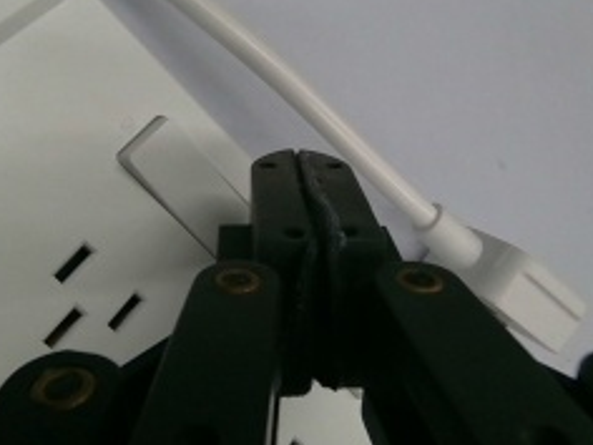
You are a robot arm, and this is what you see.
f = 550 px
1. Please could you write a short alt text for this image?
A dark gripper with its jaws closed is held over a pale socket panel, with a cable and its connector lying alongside.
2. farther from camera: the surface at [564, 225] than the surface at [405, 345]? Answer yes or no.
Yes
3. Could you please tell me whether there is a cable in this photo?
Yes, there is a cable in the photo.
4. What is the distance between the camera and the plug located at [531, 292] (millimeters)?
Approx. 144 millimetres
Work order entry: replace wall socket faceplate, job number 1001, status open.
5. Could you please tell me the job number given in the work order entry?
The job number in the work order entry is 1001.
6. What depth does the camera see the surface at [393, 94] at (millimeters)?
Approx. 181 millimetres
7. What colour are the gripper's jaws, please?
The gripper's jaws are black.
